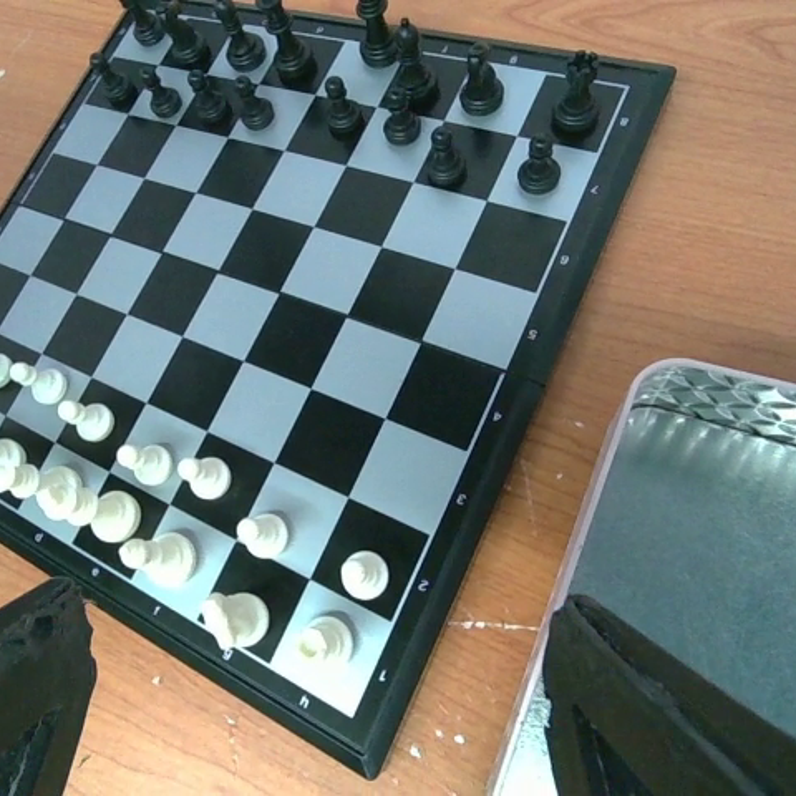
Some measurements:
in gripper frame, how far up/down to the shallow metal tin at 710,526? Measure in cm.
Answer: 6.2 down
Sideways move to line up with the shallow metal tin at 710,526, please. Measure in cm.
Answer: 12.6 right
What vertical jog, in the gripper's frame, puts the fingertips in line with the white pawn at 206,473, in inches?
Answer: 2.5 down
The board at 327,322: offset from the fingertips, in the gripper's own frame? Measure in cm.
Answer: 0.1 right / 2.1 down / 17.1 forward
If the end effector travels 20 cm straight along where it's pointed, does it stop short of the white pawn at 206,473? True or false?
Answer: False.
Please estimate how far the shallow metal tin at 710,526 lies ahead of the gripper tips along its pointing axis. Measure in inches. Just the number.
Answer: 3.9
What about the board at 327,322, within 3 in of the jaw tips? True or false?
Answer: False.
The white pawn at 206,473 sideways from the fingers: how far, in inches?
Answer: 1.7 left
